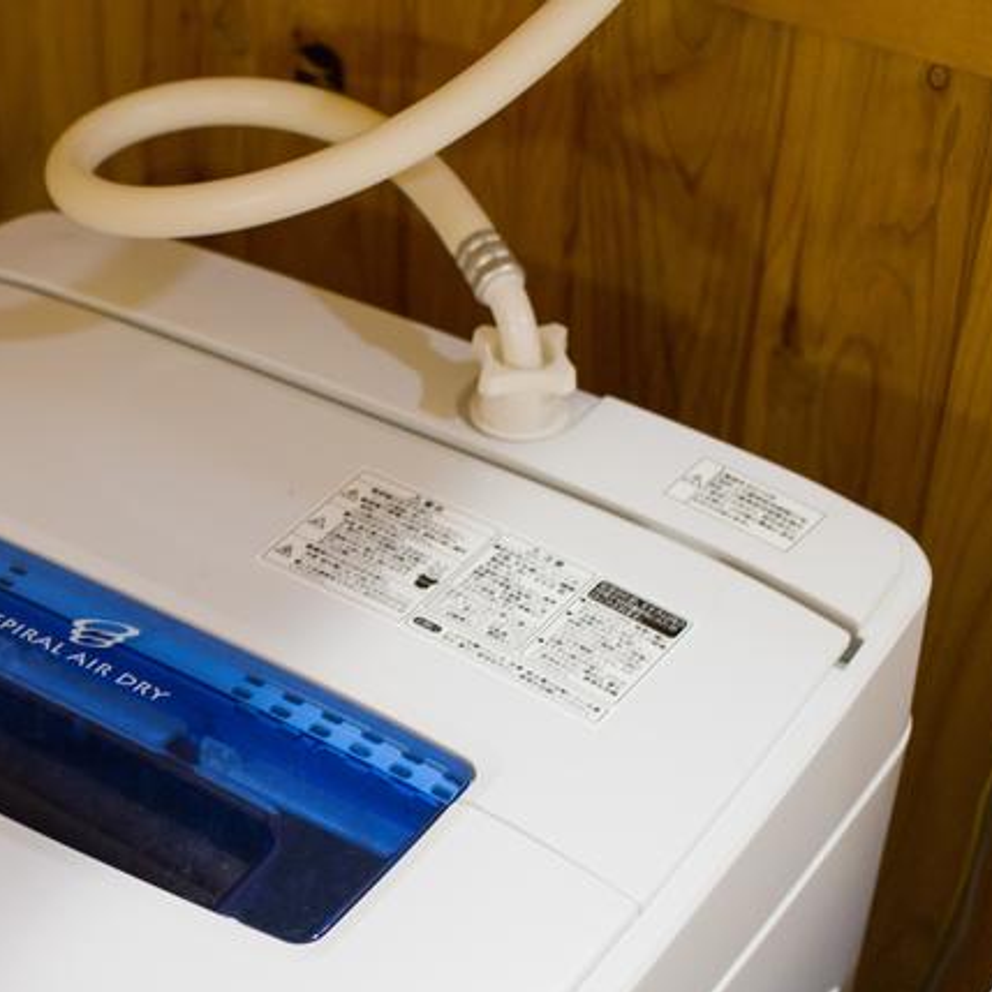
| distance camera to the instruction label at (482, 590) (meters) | 1.46 |
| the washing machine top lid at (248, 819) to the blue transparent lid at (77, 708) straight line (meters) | 0.09 |
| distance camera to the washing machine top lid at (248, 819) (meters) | 1.44 |
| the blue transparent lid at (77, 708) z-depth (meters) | 1.47 |
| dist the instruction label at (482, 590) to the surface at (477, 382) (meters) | 0.13 |
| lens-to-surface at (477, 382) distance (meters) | 1.55 |
